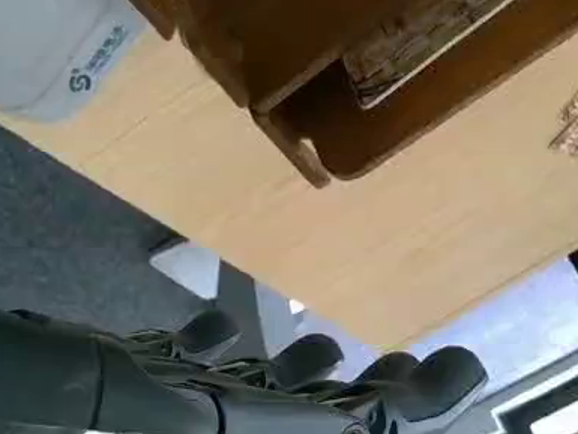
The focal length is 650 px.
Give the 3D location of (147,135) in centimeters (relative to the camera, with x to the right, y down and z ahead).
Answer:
(-7.3, -4.2, 33.9)

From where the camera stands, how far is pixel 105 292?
177.3 centimetres

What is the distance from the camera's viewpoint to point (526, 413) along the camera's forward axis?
4009mm

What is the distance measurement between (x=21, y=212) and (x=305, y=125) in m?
1.375

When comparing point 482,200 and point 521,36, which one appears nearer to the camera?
point 521,36

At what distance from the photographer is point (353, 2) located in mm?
177

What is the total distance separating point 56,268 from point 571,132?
1.420 meters

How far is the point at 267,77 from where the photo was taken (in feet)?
0.605

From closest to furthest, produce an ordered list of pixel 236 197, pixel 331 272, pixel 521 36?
pixel 521 36, pixel 236 197, pixel 331 272

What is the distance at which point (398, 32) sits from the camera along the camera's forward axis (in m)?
0.158

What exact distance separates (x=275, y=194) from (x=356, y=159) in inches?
8.77

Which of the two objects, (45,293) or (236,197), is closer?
(236,197)

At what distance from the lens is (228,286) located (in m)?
1.667

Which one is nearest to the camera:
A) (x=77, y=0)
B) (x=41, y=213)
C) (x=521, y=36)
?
(x=521, y=36)

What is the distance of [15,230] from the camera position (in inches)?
58.44

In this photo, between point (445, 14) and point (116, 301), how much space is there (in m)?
1.775

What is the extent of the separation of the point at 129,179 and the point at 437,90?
22.2 cm

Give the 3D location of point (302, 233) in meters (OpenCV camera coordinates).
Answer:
(0.010, 0.011, 0.454)

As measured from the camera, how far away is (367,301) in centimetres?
56.7

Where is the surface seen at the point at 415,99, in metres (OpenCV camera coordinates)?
(0.036, -0.033, 0.184)

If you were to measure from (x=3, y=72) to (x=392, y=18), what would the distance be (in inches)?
6.30

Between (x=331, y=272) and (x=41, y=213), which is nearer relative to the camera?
(x=331, y=272)

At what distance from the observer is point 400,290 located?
0.570m
